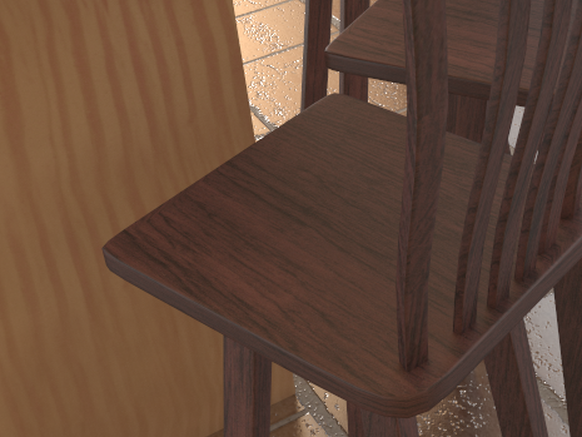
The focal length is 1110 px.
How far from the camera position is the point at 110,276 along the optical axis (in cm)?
187

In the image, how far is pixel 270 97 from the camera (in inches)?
124

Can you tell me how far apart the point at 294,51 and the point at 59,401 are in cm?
166

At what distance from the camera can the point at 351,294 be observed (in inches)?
43.9

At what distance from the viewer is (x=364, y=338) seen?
1.06m

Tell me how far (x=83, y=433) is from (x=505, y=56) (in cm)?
139

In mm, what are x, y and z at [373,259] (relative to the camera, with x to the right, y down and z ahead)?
(86, 42, 1153)

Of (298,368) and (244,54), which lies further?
(244,54)

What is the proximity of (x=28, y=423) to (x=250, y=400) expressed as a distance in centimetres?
73

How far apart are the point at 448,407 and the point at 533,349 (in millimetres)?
227

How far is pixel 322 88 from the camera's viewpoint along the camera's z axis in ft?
8.04

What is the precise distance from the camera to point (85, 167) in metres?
1.74

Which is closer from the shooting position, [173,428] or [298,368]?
[298,368]

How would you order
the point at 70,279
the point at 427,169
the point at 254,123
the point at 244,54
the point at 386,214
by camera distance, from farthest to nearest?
the point at 244,54 → the point at 254,123 → the point at 70,279 → the point at 386,214 → the point at 427,169

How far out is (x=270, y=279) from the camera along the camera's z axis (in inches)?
45.2

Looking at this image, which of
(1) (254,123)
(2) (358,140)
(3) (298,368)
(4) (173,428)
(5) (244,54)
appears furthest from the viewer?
(5) (244,54)

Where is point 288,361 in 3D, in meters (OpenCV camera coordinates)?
(0.00, 0.13, 1.07)

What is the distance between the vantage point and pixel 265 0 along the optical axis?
144 inches

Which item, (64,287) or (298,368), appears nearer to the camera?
(298,368)

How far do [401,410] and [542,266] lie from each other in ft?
0.73

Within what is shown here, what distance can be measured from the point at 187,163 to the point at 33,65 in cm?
32

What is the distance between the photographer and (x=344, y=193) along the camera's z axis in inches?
49.3

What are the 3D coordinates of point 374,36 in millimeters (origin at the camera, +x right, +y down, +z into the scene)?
(118, -255, 1547)
